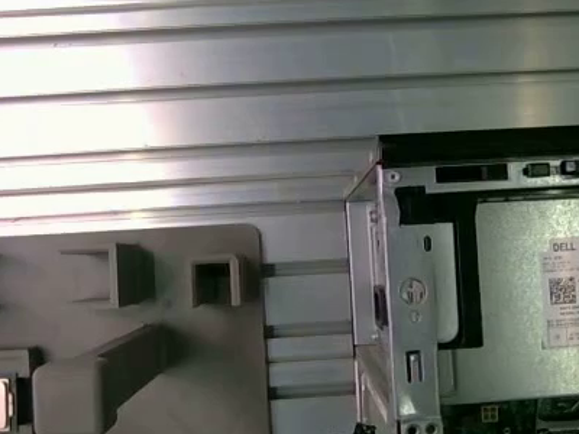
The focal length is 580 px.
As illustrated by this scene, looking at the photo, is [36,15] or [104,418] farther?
[36,15]

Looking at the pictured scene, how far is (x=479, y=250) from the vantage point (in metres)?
0.216

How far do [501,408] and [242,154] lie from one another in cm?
23.3

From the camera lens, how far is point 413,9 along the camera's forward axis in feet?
1.270

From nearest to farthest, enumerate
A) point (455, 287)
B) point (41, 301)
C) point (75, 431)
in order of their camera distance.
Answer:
point (455, 287), point (75, 431), point (41, 301)

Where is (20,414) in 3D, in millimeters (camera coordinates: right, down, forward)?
(-168, 124, 361)

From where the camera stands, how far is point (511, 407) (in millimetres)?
349

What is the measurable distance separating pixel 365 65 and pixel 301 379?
8.36 inches

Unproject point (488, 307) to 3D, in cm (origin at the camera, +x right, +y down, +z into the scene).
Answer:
(7.6, 3.5, 21.5)

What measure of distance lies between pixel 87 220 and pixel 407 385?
0.851 feet

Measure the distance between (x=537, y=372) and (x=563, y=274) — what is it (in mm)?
39

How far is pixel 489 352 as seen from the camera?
0.701 feet

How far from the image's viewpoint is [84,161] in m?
0.387

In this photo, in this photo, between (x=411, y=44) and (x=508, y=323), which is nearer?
(x=508, y=323)

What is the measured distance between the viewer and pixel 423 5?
1.270ft

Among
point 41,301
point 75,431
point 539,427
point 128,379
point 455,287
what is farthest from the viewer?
point 41,301

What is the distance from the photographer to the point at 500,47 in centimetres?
38.4

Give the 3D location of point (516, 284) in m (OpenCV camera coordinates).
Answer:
(0.087, 0.026, 0.215)

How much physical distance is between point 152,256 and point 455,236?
226 millimetres

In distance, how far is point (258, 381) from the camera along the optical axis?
0.367m

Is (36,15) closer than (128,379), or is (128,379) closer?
(128,379)

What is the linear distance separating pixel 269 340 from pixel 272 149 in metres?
0.126

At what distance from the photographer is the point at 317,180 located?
38.1cm
